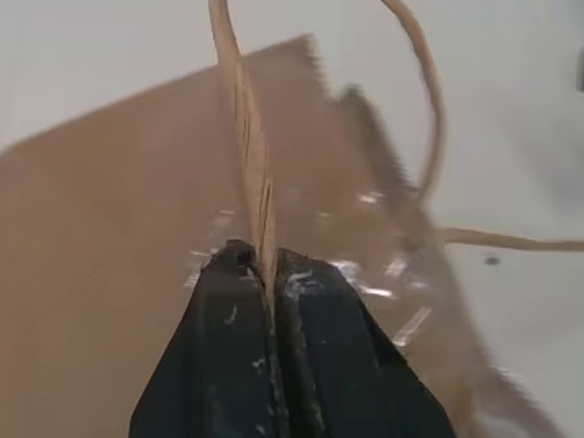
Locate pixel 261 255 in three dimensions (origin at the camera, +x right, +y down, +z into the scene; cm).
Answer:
(-0.5, 0.5, 9.2)

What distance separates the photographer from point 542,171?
0.804 ft

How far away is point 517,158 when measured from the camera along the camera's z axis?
0.250 m

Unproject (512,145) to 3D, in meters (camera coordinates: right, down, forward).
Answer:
(0.081, -0.028, 0.254)

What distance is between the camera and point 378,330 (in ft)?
0.248

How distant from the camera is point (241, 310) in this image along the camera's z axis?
0.075 meters

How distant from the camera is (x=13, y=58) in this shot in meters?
0.424

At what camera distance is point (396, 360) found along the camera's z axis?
7.2 cm

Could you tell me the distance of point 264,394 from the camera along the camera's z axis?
0.064 m

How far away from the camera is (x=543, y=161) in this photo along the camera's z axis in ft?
0.810

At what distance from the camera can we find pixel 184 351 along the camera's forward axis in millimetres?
71
